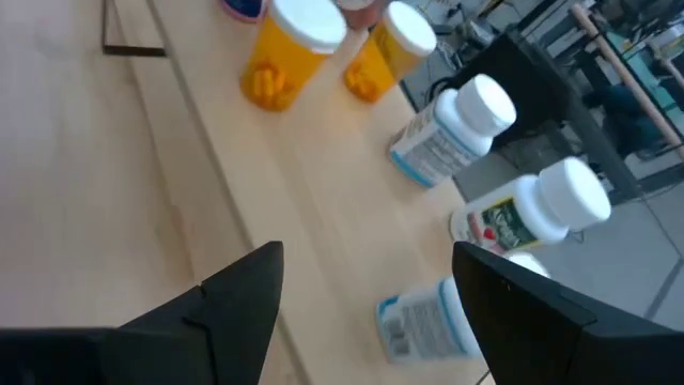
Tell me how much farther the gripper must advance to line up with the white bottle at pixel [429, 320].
~4.1 cm
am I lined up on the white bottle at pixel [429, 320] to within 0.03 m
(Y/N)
N
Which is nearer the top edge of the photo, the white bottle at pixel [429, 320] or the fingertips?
the fingertips
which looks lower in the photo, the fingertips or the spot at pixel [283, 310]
the spot at pixel [283, 310]
